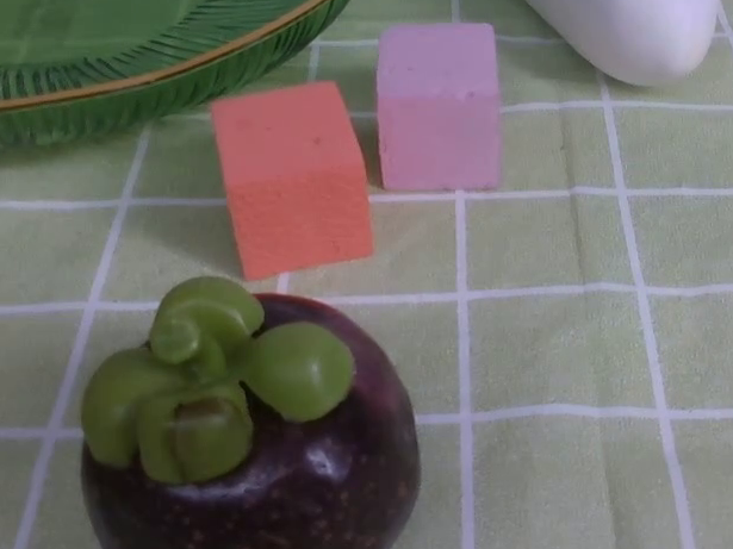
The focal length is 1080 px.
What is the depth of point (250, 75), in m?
0.327
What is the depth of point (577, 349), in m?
0.273
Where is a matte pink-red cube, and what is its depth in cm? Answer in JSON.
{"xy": [440, 79], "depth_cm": 29.5}
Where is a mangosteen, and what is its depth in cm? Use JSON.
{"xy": [249, 418], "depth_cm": 19.2}
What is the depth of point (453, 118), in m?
0.297
